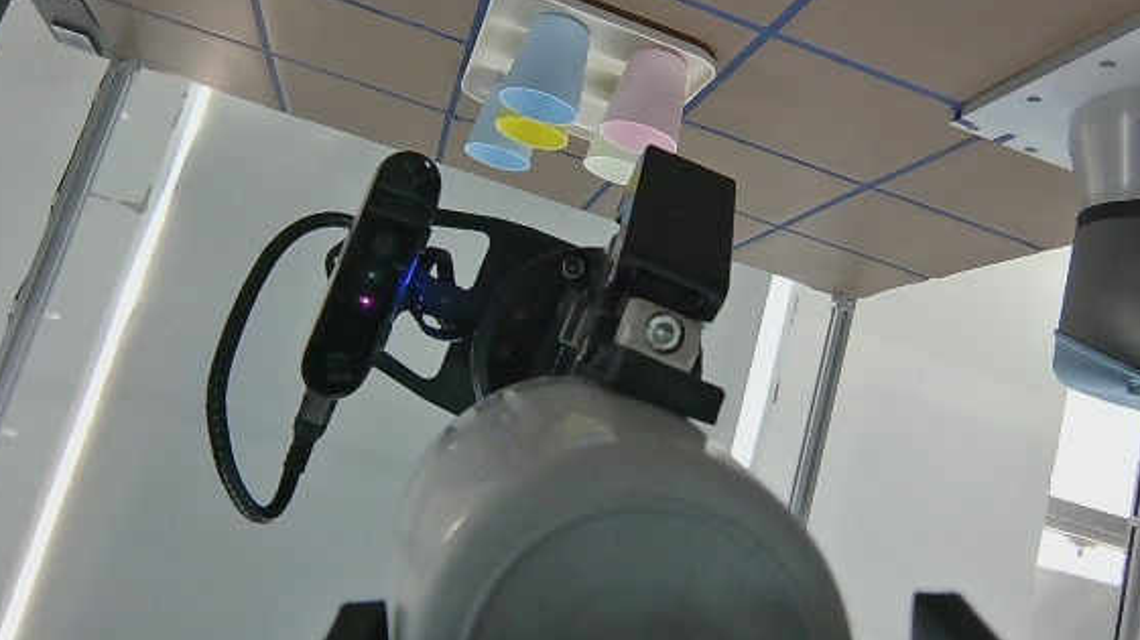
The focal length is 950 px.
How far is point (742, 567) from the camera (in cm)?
12.4
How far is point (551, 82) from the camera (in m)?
0.85
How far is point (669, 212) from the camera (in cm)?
23.6
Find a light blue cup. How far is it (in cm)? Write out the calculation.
Pixel: (545, 78)
Opposite edges: (531, 118), (578, 21)
Size in the image = sqrt((578 - 531)^2 + (118 - 21)^2) = 108 px
Real size: about 9.9 cm
Depth = focal length * real size / size in the image = 950 * 9.9 / 108 = 87.1 cm
